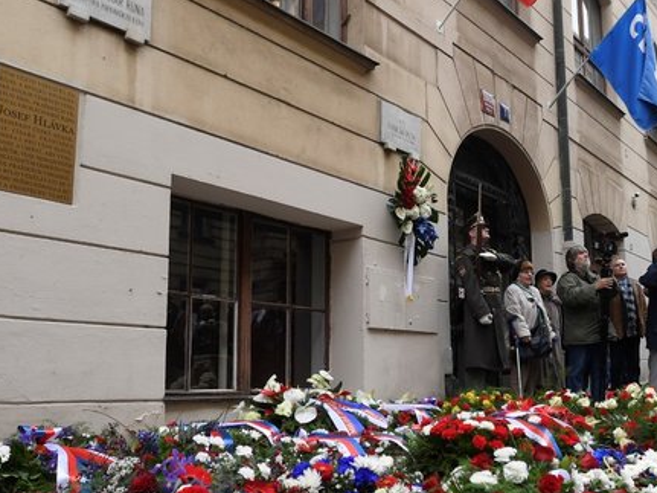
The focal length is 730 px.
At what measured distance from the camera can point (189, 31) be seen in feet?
17.3

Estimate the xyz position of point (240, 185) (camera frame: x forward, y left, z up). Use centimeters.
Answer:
(539, 63, 43)

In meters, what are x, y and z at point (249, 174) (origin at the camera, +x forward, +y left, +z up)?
(5.48, 0.57, 0.51)

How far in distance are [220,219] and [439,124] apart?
2929mm

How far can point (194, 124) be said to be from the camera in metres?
5.17

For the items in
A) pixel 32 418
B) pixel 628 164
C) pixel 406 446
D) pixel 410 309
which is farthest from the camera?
pixel 628 164

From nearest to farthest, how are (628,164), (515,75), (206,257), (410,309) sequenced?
(206,257) → (410,309) → (515,75) → (628,164)

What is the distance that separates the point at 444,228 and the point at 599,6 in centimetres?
698

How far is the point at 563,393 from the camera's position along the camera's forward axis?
19.1 feet

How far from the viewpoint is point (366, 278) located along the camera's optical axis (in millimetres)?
6354

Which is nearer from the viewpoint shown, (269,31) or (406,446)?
(406,446)

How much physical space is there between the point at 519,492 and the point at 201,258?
3.66 m

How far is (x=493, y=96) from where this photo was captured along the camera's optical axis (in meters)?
8.55

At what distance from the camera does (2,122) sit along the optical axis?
4190 mm

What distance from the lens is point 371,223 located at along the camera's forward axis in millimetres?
6487

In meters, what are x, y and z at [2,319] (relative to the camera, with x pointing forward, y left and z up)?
(4.04, 1.74, -0.40)

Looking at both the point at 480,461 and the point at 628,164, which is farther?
the point at 628,164

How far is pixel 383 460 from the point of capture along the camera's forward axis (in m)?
2.89

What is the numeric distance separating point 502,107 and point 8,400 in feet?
21.3

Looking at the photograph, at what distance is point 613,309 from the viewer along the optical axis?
759cm

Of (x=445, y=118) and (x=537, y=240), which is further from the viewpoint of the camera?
(x=537, y=240)

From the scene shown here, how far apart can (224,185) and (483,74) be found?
4.35 metres

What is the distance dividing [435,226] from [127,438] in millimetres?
3698
